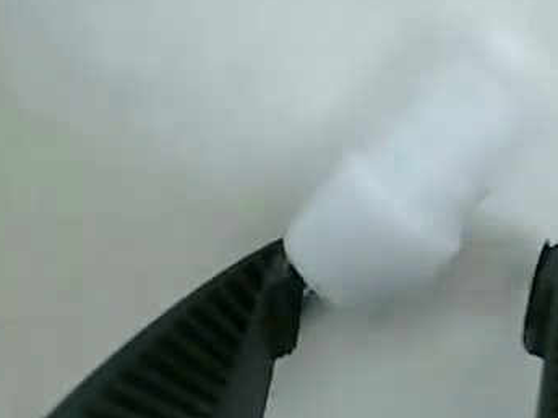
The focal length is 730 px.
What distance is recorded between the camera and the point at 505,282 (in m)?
0.15

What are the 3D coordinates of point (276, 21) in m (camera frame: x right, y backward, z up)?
(0.000, -0.136, 0.035)

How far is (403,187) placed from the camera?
135 millimetres

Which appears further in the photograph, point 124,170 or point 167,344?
point 124,170

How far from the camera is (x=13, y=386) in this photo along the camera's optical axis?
179 mm

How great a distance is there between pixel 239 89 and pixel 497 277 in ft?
0.22

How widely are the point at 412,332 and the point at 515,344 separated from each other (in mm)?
23

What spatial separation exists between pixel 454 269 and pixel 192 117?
0.06 metres

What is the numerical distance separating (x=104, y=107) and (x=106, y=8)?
2.0cm

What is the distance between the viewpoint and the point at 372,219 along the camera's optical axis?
0.438ft

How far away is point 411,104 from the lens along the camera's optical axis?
0.14m

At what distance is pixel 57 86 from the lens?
0.15 meters

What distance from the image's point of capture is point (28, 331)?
17.3cm

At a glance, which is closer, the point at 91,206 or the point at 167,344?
the point at 167,344

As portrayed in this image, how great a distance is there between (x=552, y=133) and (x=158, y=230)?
0.276 feet

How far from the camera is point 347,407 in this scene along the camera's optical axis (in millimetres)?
170

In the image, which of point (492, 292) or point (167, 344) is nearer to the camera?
point (167, 344)

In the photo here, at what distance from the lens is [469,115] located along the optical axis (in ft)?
0.45

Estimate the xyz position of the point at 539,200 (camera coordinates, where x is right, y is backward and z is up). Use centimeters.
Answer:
(5.3, -14.6, 0.2)

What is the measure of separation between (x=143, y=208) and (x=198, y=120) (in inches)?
0.92

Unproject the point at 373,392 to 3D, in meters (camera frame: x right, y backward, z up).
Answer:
(0.022, -0.168, -0.042)
